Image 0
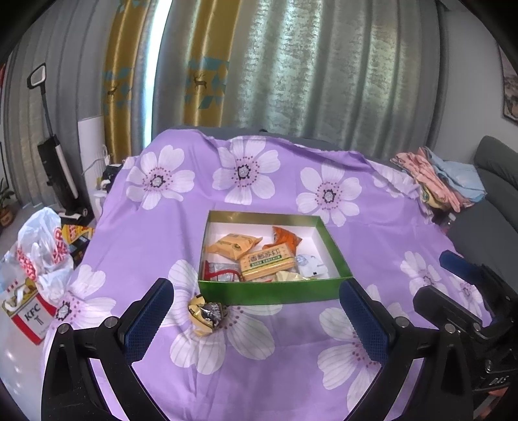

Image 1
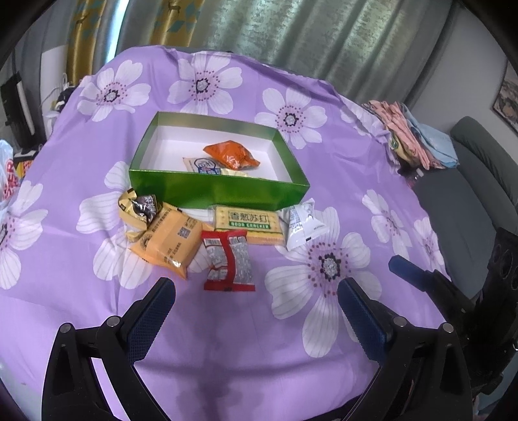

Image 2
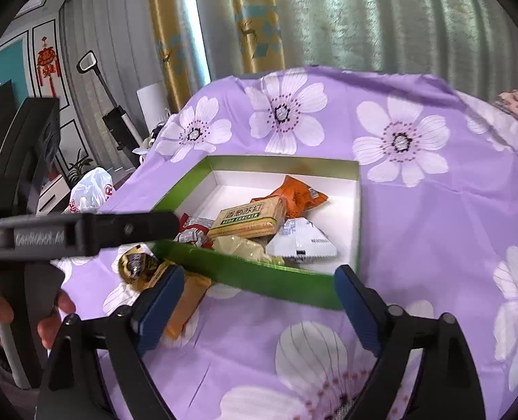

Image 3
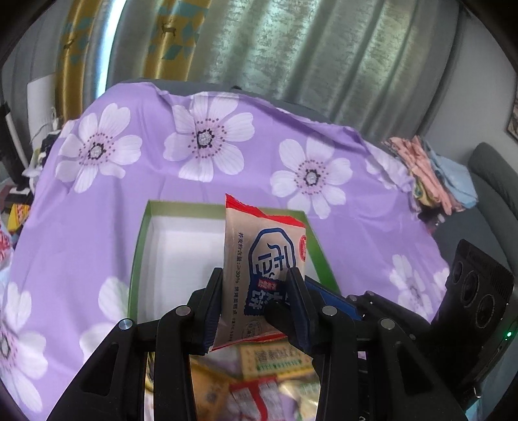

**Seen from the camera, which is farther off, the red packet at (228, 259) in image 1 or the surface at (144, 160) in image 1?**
The surface at (144, 160) in image 1 lies farther out.

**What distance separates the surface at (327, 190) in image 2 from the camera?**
It's about 331 millimetres away.

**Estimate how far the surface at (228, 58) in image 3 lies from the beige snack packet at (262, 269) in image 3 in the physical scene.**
About 865 millimetres.

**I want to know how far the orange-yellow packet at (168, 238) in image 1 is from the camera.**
Somewhere near 219 millimetres.

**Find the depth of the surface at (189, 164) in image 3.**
It's roughly 458 millimetres from the lens.

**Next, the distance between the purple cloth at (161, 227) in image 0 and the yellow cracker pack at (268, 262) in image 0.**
That's roughly 277 millimetres.

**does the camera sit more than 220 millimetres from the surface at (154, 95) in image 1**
yep

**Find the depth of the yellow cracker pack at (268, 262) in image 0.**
Around 369 millimetres.

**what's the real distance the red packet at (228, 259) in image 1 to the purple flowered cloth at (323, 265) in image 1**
Estimated: 156 millimetres.

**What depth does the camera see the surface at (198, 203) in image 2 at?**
367 millimetres from the camera.

